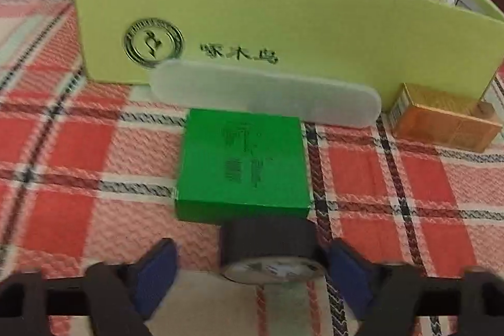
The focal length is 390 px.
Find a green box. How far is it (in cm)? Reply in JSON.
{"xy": [244, 164], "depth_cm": 18.0}
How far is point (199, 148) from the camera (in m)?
0.183
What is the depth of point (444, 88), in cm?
23.9
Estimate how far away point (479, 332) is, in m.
0.060
